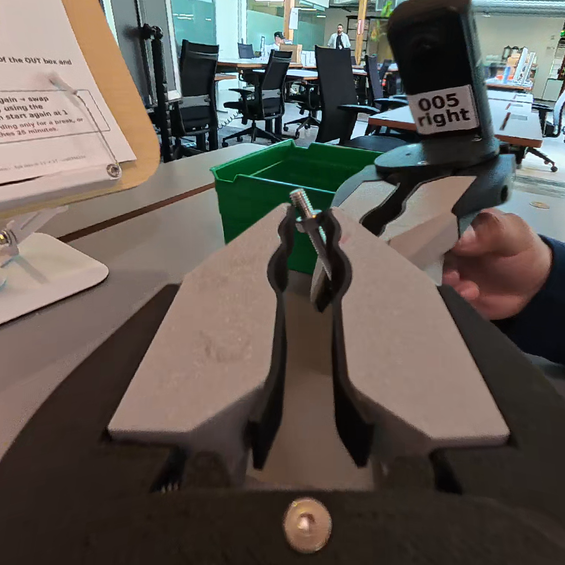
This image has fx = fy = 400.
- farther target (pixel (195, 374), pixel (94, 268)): pixel (94, 268)
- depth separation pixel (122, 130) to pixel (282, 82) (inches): 142.4
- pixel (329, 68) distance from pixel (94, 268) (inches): 90.4
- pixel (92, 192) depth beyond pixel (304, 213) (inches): 8.2
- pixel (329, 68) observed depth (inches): 89.5
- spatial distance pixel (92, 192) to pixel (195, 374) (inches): 12.5
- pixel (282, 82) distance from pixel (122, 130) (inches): 162.3
